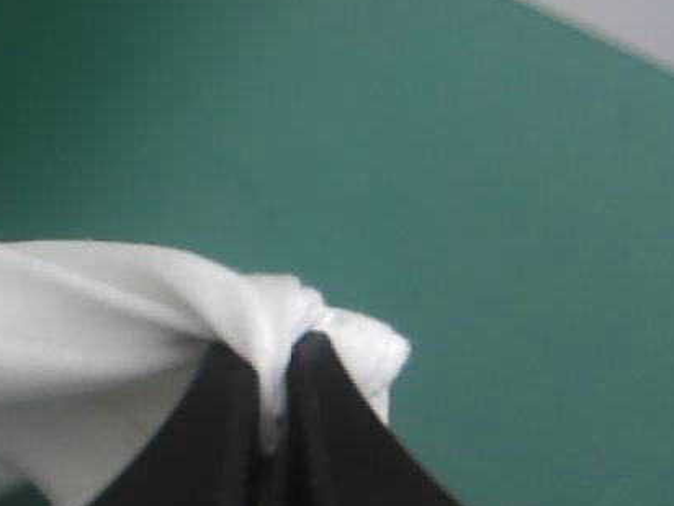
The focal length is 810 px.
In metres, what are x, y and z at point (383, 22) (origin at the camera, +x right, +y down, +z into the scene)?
(0.037, -0.180, 0.624)

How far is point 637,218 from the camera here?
2.023 ft

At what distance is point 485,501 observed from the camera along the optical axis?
512 mm

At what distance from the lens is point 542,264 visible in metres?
0.582

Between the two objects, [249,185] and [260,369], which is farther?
[249,185]

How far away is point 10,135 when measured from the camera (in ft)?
1.667

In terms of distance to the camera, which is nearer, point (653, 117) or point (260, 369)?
point (260, 369)

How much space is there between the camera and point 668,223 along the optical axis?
622mm

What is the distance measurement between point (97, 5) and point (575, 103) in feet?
1.216

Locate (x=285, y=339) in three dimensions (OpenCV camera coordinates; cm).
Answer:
(-0.7, 1.2, 11.3)

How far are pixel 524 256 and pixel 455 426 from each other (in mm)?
132

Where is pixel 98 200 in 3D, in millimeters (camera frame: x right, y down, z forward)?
(-153, -33, 511)

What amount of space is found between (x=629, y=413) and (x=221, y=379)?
0.507 metres

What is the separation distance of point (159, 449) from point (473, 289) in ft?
1.603

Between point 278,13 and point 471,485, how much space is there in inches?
13.88

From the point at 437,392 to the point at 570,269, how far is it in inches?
5.43

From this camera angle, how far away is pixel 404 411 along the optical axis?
0.518 m

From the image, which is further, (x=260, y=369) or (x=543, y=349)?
(x=543, y=349)

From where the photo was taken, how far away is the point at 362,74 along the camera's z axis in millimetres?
601

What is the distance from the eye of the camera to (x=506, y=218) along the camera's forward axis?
1.931ft

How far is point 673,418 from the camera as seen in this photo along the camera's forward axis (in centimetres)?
56.6
